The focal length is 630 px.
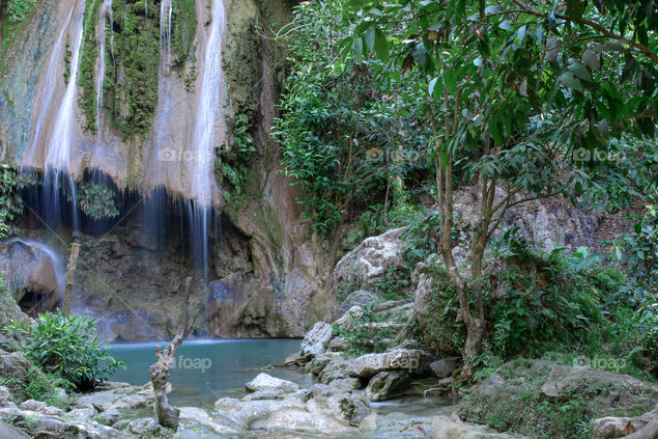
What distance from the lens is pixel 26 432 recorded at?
204 inches

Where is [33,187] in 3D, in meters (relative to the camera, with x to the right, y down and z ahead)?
(-6.70, -0.76, 14.82)

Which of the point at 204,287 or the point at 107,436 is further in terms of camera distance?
the point at 204,287

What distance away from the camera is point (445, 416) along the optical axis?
20.7 feet

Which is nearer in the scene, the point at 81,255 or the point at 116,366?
the point at 116,366

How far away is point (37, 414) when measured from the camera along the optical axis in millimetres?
5646

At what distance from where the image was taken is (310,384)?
8738mm

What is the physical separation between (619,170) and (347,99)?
28.3 feet

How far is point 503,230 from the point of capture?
11355 millimetres

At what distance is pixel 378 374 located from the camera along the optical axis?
784 centimetres

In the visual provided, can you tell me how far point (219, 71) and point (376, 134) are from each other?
5.28 m

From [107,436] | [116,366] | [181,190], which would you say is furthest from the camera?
[181,190]

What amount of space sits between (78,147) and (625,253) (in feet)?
41.7

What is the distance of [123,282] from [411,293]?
877 cm

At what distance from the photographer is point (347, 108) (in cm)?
1431

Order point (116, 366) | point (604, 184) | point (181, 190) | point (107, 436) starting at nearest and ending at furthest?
point (107, 436), point (604, 184), point (116, 366), point (181, 190)

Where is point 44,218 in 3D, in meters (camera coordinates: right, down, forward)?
(-6.63, -0.05, 15.23)

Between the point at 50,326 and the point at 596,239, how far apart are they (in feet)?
34.3

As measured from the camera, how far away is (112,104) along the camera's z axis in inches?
616

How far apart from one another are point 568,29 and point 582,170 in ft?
11.8

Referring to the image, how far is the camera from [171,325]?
1610 cm

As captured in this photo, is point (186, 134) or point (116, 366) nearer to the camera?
point (116, 366)

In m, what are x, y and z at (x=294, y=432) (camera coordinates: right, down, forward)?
(-0.32, 2.04, 6.25)
